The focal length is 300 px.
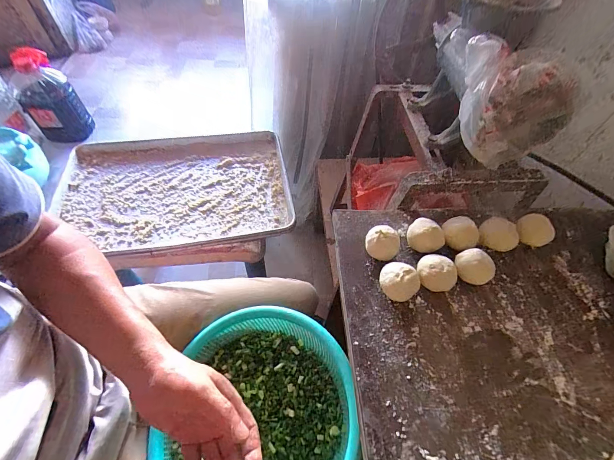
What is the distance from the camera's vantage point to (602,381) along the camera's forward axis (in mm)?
350

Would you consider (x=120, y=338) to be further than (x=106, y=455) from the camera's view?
No

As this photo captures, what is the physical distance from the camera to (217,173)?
93.4 cm

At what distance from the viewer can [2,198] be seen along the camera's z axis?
9.98 inches

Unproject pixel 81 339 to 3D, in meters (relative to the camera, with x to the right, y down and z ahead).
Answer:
(-0.245, 0.119, 0.323)

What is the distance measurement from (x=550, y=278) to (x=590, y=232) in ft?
0.457

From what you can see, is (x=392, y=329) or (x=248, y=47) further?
(x=248, y=47)

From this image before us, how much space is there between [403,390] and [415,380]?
19 mm

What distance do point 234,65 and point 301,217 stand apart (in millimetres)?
1827

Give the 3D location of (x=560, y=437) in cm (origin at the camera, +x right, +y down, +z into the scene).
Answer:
(26.8, 22.0, 31.6)

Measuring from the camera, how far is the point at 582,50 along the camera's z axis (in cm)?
66.5

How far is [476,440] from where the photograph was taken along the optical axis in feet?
1.018

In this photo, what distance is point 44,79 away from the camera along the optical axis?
163.8cm

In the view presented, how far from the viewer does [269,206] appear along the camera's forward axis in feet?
2.781

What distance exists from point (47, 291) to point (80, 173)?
734 mm

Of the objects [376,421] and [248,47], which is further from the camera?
[248,47]

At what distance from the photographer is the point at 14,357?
0.926 ft

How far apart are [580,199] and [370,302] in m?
0.442

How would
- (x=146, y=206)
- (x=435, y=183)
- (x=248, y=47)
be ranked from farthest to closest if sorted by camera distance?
(x=248, y=47) → (x=146, y=206) → (x=435, y=183)

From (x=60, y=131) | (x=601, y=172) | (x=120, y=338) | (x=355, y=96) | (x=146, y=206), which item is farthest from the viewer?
(x=60, y=131)

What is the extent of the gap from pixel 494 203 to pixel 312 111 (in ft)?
3.049

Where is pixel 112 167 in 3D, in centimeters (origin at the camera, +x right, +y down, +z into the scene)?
(-61.6, -19.7, 94.4)

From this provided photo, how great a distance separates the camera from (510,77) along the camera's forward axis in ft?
1.143
